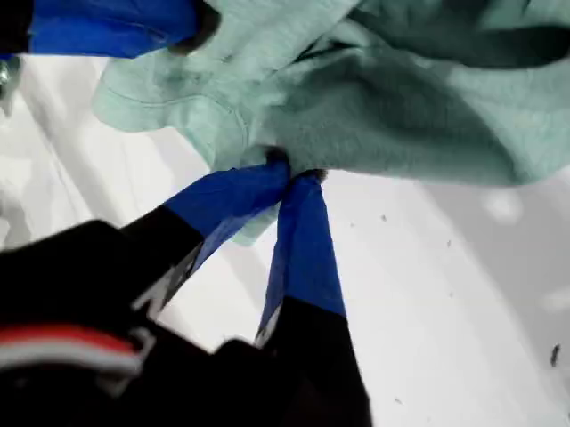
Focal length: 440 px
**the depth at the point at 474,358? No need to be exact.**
About 25 cm.

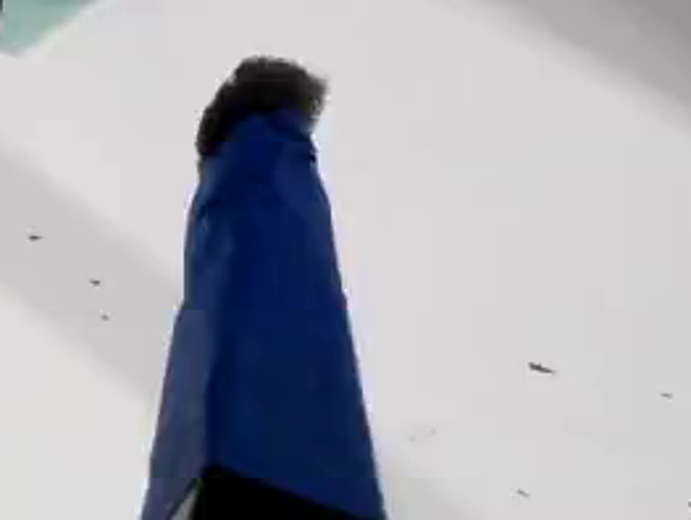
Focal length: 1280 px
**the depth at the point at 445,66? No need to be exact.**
About 18 cm.

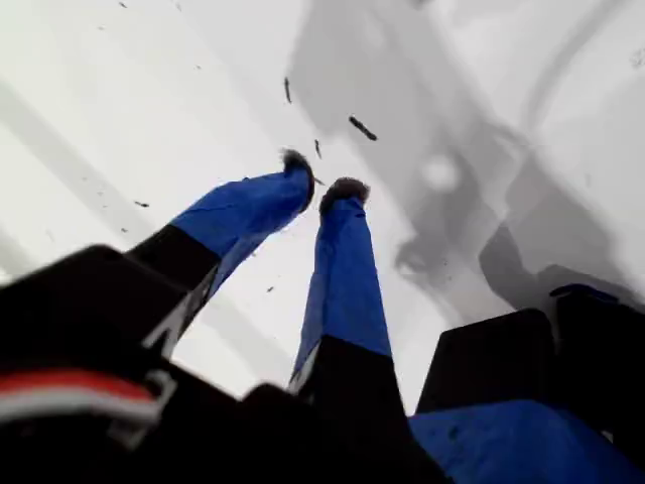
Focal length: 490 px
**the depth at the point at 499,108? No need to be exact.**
About 18 cm.

